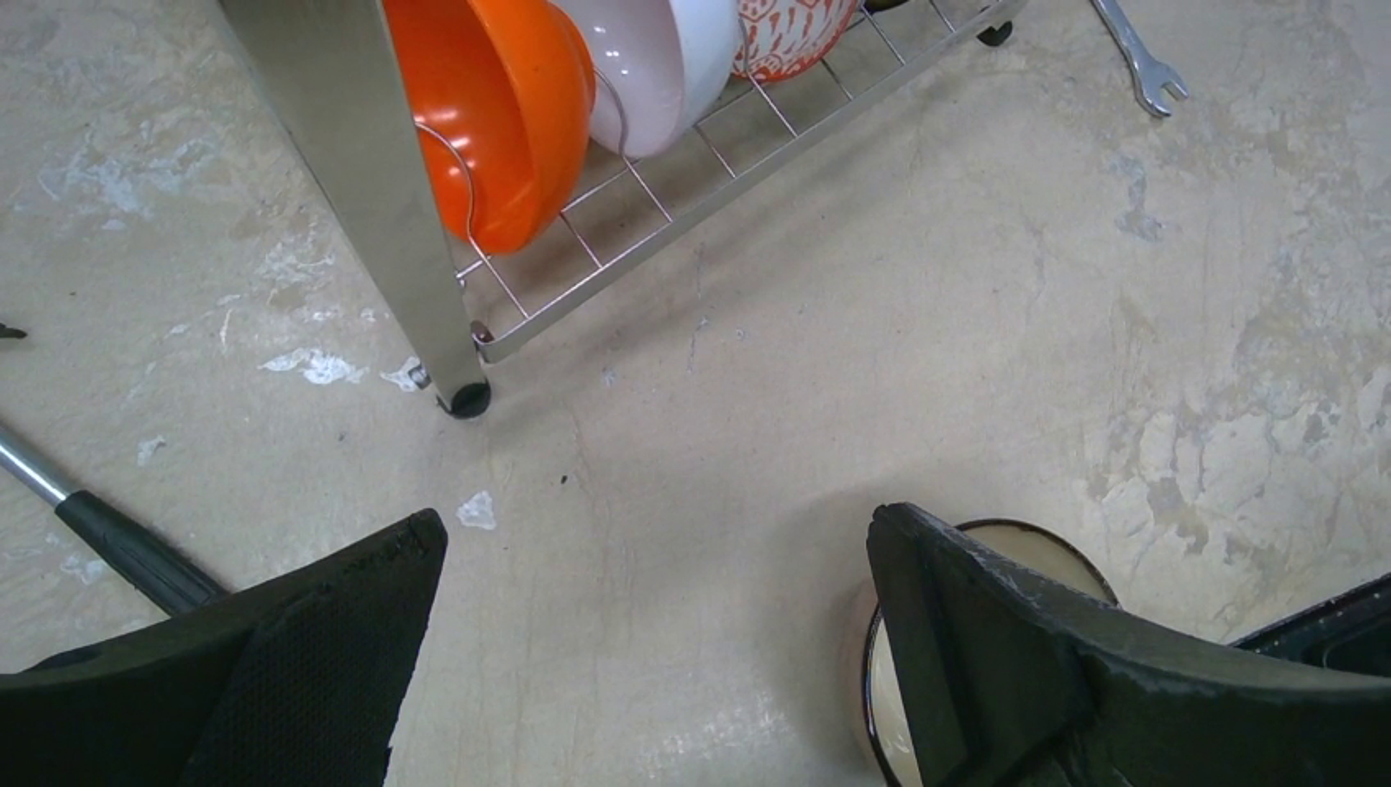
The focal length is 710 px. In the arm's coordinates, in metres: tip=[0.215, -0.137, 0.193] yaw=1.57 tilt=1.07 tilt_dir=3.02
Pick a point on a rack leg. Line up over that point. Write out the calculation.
Rack leg: pixel (310, 41)
Going straight down, the gripper lands at: (597, 542)
Gap right in the picture ≈ -0.060 m
Gap up in the picture ≈ 0.058 m
Picture right, in the arm's axes = (cos(yaw), sin(yaw)) = (cos(1.57), sin(1.57)) = (0.001, 1.000)
Picture up, in the arm's axes = (-sin(yaw), cos(yaw)) = (-1.000, 0.001)
Move = gap right × picture right + gap up × picture up = -0.060 × (0.001, 1.000) + 0.058 × (-1.000, 0.001) = (-0.058, -0.060) m
New position = tip + move = (0.215, -0.137) + (-0.058, -0.060) = (0.157, -0.197) m
Distance to move = √((-0.058)² + (-0.060)²) = 0.083 m
Lined up to begin with (within 0.02 m)? 0.083 ≥ 0.02, so no
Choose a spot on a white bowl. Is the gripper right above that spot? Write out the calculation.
White bowl: pixel (663, 41)
Going straight down, the gripper lands at: (597, 542)
Gap right in the picture ≈ 0.006 m
Gap up in the picture ≈ 0.168 m
Picture right, in the arm's axes = (cos(yaw), sin(yaw)) = (cos(1.57), sin(1.57)) = (0.001, 1.000)
Picture up, in the arm's axes = (-sin(yaw), cos(yaw)) = (-1.000, 0.001)
Move = gap right × picture right + gap up × picture up = 0.006 × (0.001, 1.000) + 0.168 × (-1.000, 0.001) = (-0.168, 0.006) m
New position = tip + move = (0.215, -0.137) + (-0.168, 0.006) = (0.047, -0.131) m
Distance to move = √((-0.168)² + 0.006²) = 0.168 m
Lined up (within 0.02 m)? 0.168 ≥ 0.02, so no
